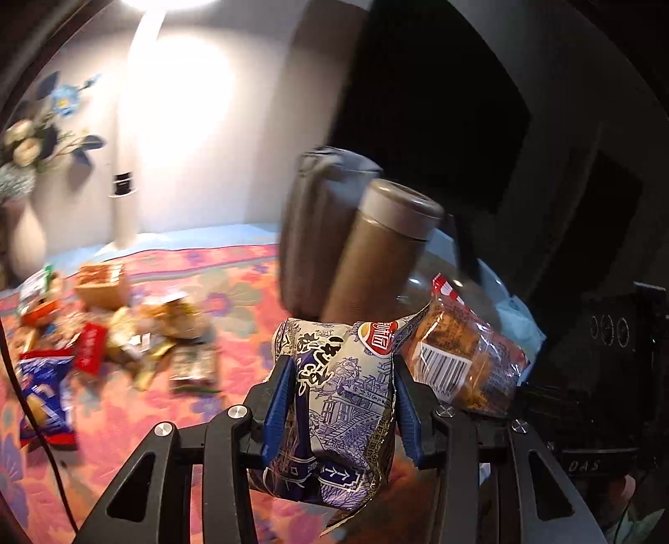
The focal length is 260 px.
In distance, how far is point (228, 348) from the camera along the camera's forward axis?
0.268 m

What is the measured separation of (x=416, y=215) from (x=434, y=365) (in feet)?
0.376

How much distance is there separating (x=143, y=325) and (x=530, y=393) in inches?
14.18

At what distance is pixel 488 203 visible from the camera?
0.872 meters

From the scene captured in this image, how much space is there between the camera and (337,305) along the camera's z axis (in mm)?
257

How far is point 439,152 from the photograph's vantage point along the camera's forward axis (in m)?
0.558

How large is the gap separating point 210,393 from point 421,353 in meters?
0.199

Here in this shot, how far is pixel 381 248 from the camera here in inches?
8.25

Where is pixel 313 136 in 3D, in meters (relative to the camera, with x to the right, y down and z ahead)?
(-0.049, -0.345, 0.478)

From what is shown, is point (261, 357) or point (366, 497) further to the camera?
point (261, 357)

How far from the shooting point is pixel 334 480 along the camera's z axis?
3.23 inches

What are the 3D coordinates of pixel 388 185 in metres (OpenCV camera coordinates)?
(0.043, -0.091, 0.195)

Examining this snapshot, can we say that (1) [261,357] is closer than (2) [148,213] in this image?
Yes

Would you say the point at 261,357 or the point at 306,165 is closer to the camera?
the point at 306,165

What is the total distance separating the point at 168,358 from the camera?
0.755 ft

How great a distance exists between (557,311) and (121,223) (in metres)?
2.059

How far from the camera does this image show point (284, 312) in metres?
0.336

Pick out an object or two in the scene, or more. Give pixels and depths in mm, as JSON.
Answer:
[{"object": "grey pouch", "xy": [317, 218], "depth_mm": 238}, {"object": "brown flask", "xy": [376, 255], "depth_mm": 214}, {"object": "white lamp", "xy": [125, 197], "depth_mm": 279}, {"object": "flowered cloth", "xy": [234, 276], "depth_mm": 362}, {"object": "blue-and-white printed snack bag", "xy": [338, 402], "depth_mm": 92}]
